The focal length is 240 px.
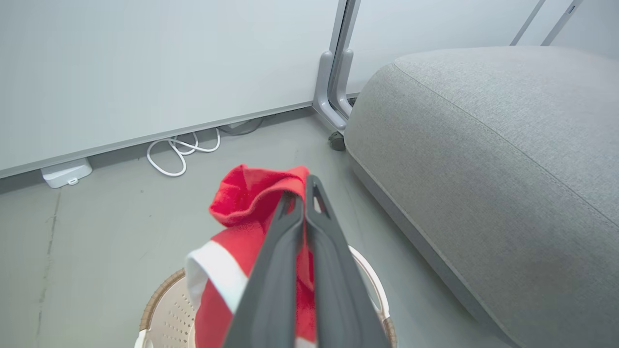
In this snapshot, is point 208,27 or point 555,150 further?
point 208,27

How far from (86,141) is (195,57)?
31.6 cm

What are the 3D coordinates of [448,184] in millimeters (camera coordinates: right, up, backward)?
(221, -28, -370)

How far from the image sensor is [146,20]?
427 millimetres

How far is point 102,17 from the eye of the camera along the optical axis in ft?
1.284

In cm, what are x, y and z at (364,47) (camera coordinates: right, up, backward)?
(17.8, 38.1, -74.3)

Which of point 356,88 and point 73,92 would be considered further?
point 356,88

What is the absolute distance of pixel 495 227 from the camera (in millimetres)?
321

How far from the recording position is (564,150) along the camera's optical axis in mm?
284

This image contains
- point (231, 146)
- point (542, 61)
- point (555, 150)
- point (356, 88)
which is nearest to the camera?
point (555, 150)

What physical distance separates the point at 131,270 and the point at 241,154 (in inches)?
14.71

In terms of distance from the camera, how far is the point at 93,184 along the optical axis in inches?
21.98

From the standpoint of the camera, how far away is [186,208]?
1.809ft

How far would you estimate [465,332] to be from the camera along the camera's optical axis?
43.8 centimetres

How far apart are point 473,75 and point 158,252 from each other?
684 millimetres

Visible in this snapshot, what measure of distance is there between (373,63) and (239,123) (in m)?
0.502

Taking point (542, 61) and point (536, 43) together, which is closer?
point (542, 61)

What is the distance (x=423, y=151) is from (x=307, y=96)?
46.8cm

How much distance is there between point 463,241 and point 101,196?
76.1 cm

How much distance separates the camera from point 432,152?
383 mm

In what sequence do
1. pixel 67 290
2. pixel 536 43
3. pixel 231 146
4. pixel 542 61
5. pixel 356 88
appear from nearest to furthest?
1. pixel 67 290
2. pixel 542 61
3. pixel 231 146
4. pixel 356 88
5. pixel 536 43

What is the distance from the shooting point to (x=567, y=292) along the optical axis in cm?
25.9

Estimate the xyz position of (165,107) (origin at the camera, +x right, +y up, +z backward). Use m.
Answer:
(-0.346, 0.145, -0.559)
